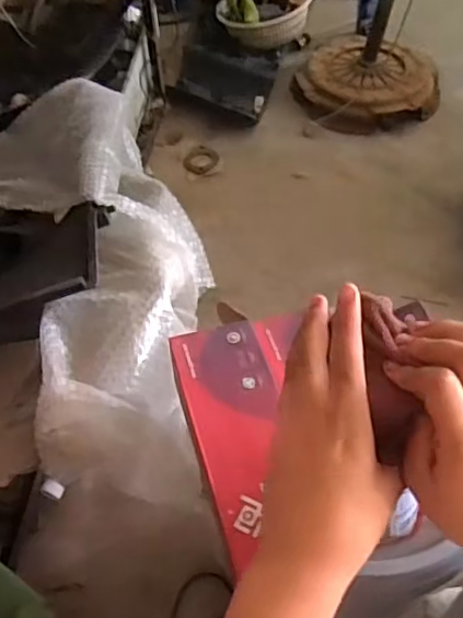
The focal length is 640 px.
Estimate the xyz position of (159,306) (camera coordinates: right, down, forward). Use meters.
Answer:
(-0.086, -0.003, 0.769)

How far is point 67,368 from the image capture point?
0.717 m

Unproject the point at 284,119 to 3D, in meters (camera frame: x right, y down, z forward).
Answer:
(0.127, -0.450, 1.564)

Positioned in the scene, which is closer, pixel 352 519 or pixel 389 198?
pixel 352 519

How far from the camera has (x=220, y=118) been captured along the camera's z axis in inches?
62.32

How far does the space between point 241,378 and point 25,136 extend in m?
0.723

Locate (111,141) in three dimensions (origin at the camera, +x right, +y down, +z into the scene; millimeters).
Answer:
(-177, -245, 972)

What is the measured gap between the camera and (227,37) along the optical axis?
70.49 inches

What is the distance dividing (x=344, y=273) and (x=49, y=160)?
0.576 meters

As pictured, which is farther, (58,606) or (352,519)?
(58,606)

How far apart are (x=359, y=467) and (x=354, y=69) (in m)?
1.432

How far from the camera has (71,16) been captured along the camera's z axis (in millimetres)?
1475

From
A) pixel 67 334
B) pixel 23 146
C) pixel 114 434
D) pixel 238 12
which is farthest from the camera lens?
pixel 238 12

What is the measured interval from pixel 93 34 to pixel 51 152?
588mm

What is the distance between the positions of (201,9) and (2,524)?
140.4 centimetres

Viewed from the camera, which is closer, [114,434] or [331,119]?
[114,434]

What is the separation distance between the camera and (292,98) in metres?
1.602

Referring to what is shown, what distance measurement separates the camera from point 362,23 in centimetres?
173.6

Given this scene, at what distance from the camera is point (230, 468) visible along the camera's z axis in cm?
52.6

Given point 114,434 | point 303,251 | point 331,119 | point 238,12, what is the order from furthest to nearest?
point 238,12, point 331,119, point 303,251, point 114,434

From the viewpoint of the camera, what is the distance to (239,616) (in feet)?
1.021

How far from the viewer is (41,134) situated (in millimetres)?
1089

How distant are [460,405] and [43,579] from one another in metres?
0.777
